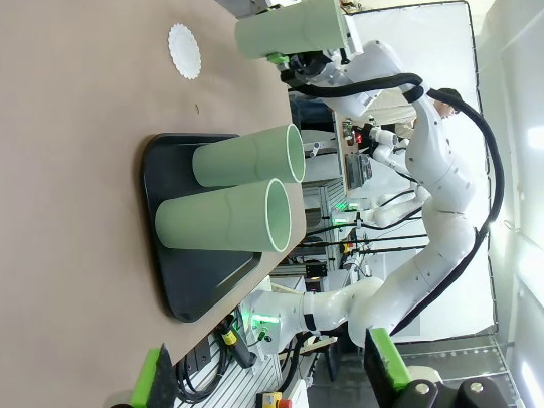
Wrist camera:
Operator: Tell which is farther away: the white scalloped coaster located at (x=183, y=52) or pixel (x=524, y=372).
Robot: pixel (x=524, y=372)
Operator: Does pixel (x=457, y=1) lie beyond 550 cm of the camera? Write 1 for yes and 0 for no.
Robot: 0
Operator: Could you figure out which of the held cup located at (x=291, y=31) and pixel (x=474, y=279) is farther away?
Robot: pixel (x=474, y=279)
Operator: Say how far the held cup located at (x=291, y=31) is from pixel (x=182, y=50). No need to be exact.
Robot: ~19 cm
